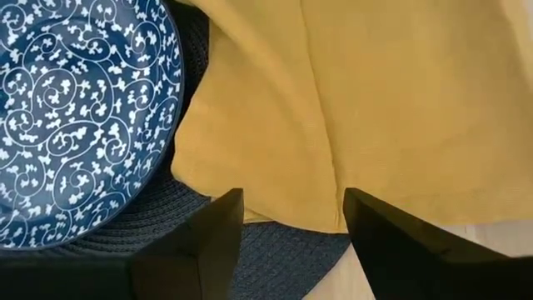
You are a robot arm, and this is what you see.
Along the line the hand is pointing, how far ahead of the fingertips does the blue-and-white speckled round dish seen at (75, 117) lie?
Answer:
94 mm
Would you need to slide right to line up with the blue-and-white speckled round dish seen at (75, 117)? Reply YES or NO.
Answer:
NO
